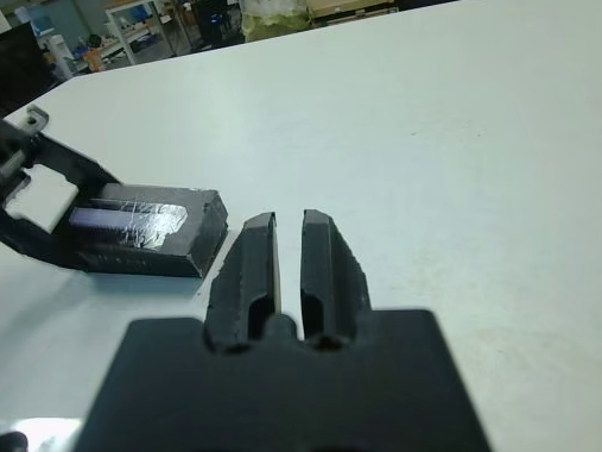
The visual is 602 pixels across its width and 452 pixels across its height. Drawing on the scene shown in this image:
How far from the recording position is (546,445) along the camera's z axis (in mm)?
124

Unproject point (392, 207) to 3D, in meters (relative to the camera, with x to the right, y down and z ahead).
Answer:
(0.061, -0.012, 0.238)

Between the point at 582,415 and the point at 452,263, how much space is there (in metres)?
0.084

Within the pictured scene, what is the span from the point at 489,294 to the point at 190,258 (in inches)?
6.61

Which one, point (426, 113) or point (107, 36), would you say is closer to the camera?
point (426, 113)

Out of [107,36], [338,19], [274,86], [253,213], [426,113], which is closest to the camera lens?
[253,213]

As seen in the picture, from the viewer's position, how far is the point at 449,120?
0.307 meters

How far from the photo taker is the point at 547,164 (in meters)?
0.236

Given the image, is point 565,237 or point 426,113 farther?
point 426,113

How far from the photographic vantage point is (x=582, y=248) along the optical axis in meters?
0.182

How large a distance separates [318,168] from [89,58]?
4.419 m

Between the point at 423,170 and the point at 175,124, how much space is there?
1.089 ft

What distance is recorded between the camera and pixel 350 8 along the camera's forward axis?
2.440 metres

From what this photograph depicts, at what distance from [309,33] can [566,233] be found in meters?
0.578

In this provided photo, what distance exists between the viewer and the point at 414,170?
0.265 m

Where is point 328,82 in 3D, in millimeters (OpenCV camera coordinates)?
(33, -176, 440)

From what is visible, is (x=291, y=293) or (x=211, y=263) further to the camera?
(x=211, y=263)

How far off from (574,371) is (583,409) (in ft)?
0.049

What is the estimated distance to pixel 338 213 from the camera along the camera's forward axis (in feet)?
0.809

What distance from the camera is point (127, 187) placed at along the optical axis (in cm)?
25.3

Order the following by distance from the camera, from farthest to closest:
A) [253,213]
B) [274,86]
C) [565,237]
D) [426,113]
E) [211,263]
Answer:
[274,86]
[426,113]
[253,213]
[211,263]
[565,237]

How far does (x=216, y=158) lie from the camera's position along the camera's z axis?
356 millimetres

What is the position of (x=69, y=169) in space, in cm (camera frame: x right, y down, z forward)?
(-16.6, -4.1, 24.9)
